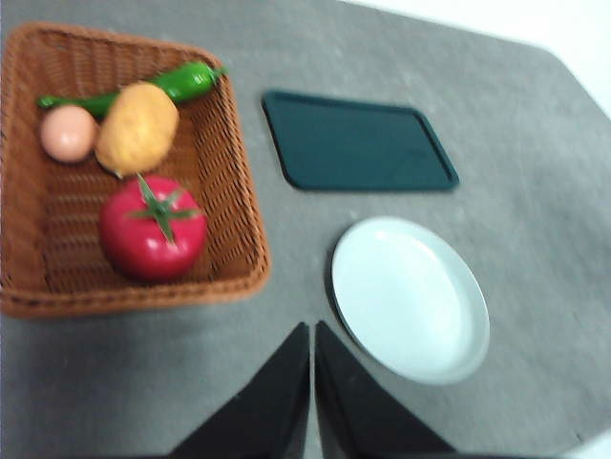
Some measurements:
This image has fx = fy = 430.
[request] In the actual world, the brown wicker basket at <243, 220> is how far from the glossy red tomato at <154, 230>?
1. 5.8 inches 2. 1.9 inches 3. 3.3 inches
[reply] 3
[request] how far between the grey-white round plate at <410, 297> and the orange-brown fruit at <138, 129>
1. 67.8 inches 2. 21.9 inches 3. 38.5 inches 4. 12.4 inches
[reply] 4
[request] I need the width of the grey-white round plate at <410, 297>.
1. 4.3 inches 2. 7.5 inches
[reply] 2
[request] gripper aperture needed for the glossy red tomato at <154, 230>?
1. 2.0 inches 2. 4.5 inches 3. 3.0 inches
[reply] 3
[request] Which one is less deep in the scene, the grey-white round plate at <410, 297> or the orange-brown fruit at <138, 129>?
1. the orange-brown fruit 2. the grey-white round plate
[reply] 1
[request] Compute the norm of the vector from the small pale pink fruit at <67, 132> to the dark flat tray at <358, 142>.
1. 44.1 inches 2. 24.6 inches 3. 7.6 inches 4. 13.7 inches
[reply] 4
